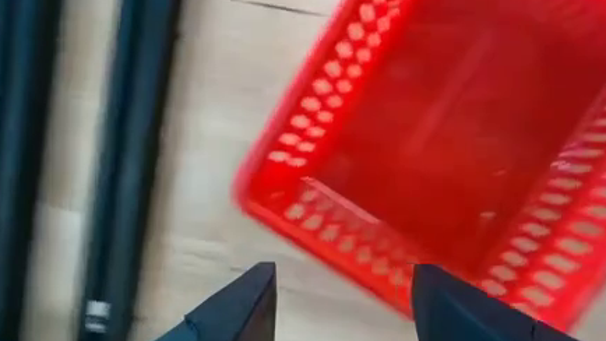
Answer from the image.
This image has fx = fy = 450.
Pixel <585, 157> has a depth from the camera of 17.3 centimeters.
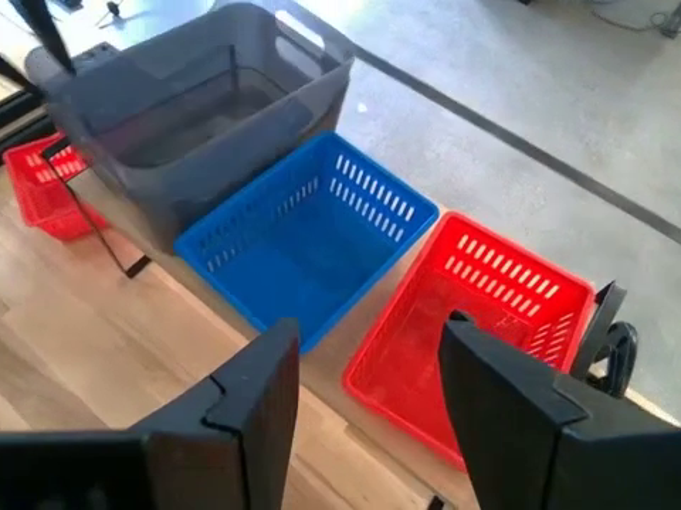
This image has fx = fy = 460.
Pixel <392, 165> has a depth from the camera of 187.2 centimeters.
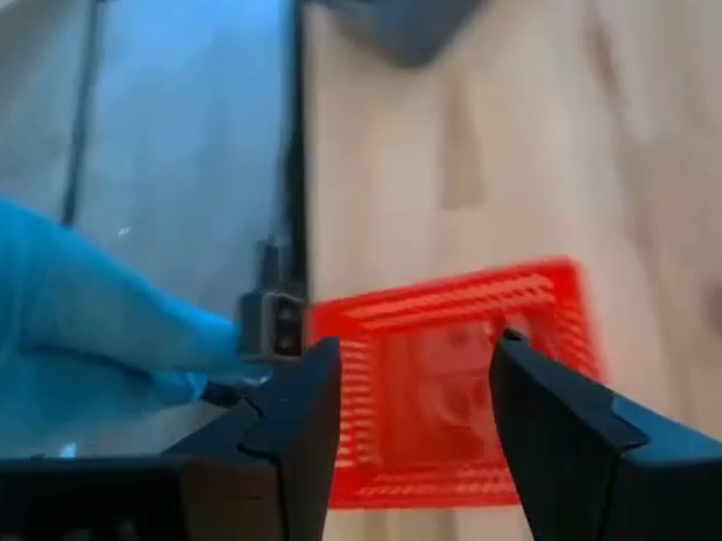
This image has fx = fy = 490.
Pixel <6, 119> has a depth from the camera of 219.9 centimeters.
